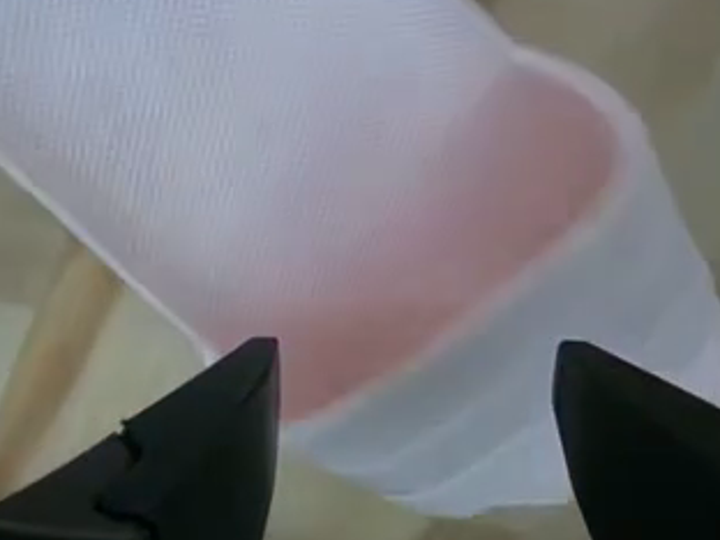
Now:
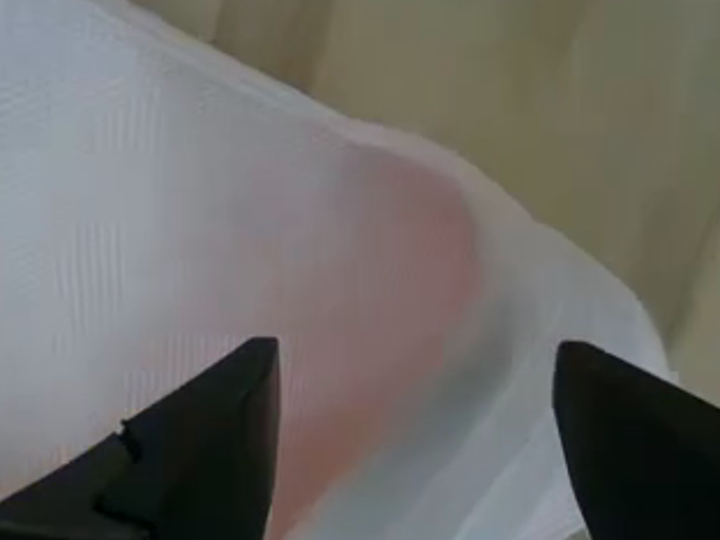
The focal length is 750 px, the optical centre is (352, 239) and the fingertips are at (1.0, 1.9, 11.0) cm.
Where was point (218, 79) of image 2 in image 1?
out of view
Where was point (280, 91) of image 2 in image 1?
[467, 0]
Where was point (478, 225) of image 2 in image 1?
[611, 161]
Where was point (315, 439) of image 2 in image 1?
[377, 330]
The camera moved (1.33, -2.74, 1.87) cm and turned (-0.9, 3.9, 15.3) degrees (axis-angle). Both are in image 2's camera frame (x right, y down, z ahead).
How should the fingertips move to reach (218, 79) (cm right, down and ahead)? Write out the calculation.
In image 1: out of view, so can't triangulate
Depth ≈ 14.4 cm
Right of the camera = (x - centre x) · depth / focal length = (218 - 352) · 14.4 / 750 = -2.6 cm
Down from the camera = (y - centre y) · depth / focal length = (79 - 239) · 14.4 / 750 = -3.1 cm
Offset = (right, down, depth) - fingertips = (-2.6, -3.1, 14.4) - (1.0, 1.9, 11.0) = (-3.6, -5.0, 3.4) cm
Between the fingers? no
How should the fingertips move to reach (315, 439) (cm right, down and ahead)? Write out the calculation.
In image 1: (377, 330)
Lens distortion: small
Corrected for the turn = (377, 330) rotated by (0.9, -3.9, -15.3) degrees = (348, 315)
Shift in y = 315 - 439 = -124 px
Pixels from centre = 315 - 239 = 76 px
Depth = (focal length · move down - pixels from centre · move ahead) / shift = (750 · (-2.74) - 76 · 1.87) / (-124) = (-2055 - 142.12) / (-124) = -2197.12 / (-124) = 17.7 cm
Right of the camera = (x - centre x) · depth / focal length = (315 - 352) · 17.7 / 750 = -0.9 cm
Down from the camera = (y - centre y) · depth / focal length = (439 - 239) · 17.7 / 750 = 4.7 cm
Offset = (right, down, depth) - fingertips = (-0.9, 4.7, 17.7) - (1.0, 1.9, 11.0) = (-1.9, 2.8, 6.7) cm
Between the fingers? no
